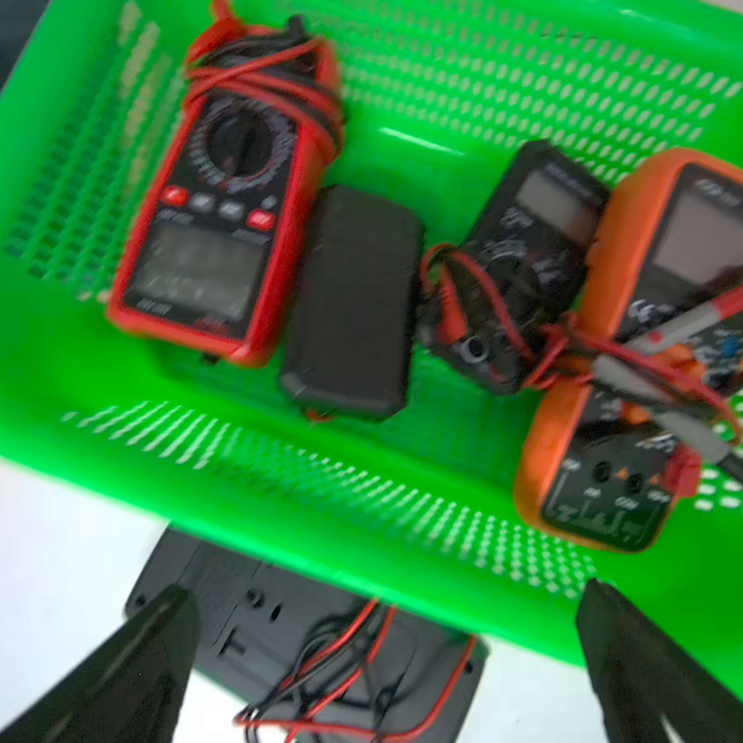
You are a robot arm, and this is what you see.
Q: Relative to the gripper's current aim, how far over and up or down is the dark green face-down multimeter located at [301, 638] (cm)? Format: JSON Positive means right and down.
A: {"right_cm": -4.1, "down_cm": 11.3}
Q: What left-right and up-down translation of the end effector aligns it with the green basket located at [0, 399], leaving depth alone (cm)? Format: JSON Use signs: + is right and down.
A: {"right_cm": -14.8, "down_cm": -0.7}
Q: Compute the distance along the gripper's forward axis from the finger tips to the green basket located at [0, 399]. (Unit: cm) Format: JSON
A: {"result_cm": 7.3}
Q: What is the remaining forward travel for the fingers to reach the dark green face-down multimeter located at [301, 638] (cm)? Format: JSON
A: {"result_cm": 6.4}
